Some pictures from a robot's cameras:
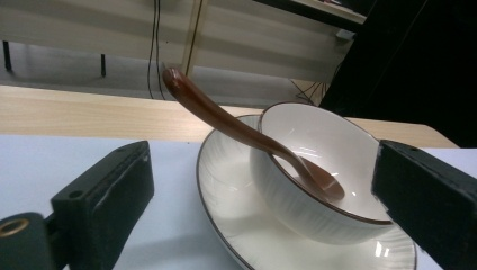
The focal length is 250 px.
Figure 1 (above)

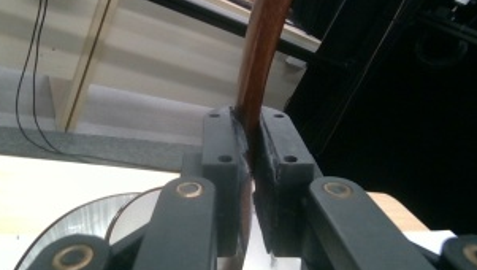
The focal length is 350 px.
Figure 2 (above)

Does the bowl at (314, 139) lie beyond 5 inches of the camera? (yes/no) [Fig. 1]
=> Yes.
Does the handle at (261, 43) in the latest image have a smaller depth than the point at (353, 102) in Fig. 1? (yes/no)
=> Yes.
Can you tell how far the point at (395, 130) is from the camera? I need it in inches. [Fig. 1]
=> 19.0 inches.
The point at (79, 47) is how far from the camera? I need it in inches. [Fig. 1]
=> 42.8 inches.
